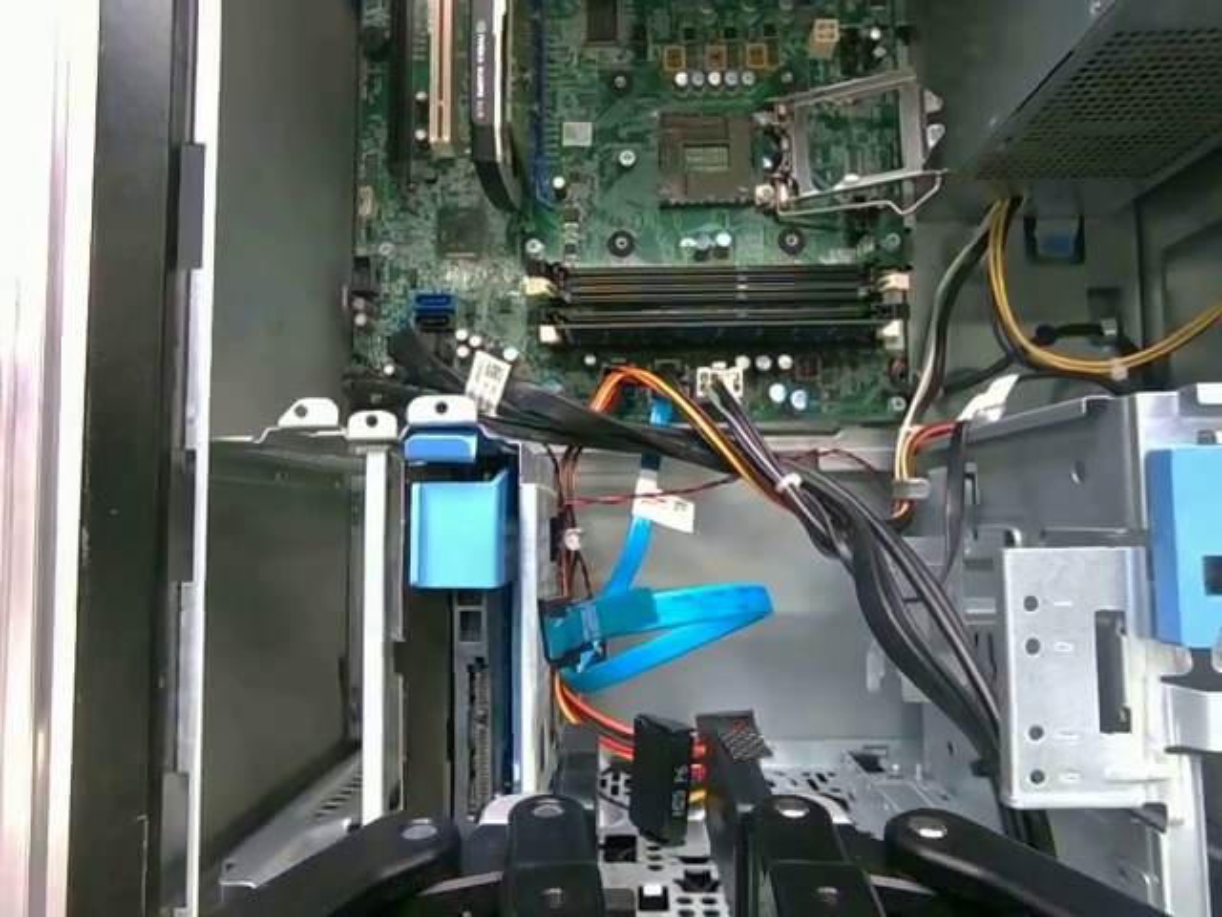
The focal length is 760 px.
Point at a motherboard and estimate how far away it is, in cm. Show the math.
Location: (663, 186)
Opposite edges: (358, 193), (904, 217)
Apparent size = sqrt((904 - 358)^2 + (217 - 193)^2) = 547 px
Real size ≈ 24.0 cm
Depth = focal length * real size / apparent size = 760 * 24.0 / 547 = 33.3 cm
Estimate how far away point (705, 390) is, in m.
0.302
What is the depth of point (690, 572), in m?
0.342
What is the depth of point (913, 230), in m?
0.340
